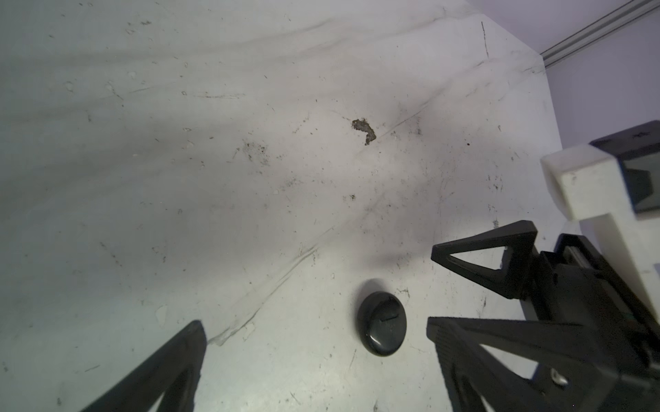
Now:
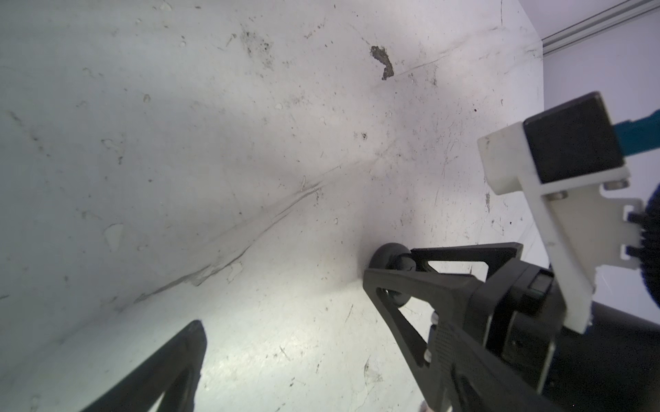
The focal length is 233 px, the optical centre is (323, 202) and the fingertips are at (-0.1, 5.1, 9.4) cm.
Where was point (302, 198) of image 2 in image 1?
[301, 261]
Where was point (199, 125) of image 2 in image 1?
[216, 222]
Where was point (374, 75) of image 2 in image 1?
[357, 144]
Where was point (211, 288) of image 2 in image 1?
[231, 346]
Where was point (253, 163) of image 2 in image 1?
[258, 241]
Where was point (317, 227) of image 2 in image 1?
[316, 283]
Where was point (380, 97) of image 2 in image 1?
[365, 160]
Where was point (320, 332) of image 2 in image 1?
[326, 377]
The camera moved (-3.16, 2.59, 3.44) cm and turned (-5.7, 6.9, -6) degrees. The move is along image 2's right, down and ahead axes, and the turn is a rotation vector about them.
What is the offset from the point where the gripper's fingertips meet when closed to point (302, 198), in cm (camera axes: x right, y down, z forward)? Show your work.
Match in image 1: (301, 261)
Lens distortion: small, but non-square pixels can throw off triangulation
Estimated depth ≈ 15.8 cm
Right of the camera = (x − centre x) × depth ÷ focal length = (302 − 323) × 15.8 ÷ 233 = -1.4 cm
Down from the camera = (y − centre y) × depth ÷ focal length = (198 − 202) × 15.8 ÷ 233 = -0.3 cm
From the fingertips = (right, down, depth) − fingertips = (-1.4, -0.3, 15.8) − (-0.1, 5.1, 9.4) = (-1.3, -5.4, 6.4) cm
If I closed now, would that point be between the fingertips? no
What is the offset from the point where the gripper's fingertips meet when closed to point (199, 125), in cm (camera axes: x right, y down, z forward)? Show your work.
Match in image 1: (216, 222)
Lens distortion: small, but non-square pixels can throw off triangulation
Estimated depth ≈ 12.3 cm
Right of the camera ≈ -6.6 cm
Down from the camera ≈ -3.8 cm
From the fingertips = (right, down, depth) − fingertips = (-6.6, -3.8, 12.3) − (-0.1, 5.1, 9.4) = (-6.5, -8.9, 2.9) cm
If I closed now, would that point be between the fingertips? no
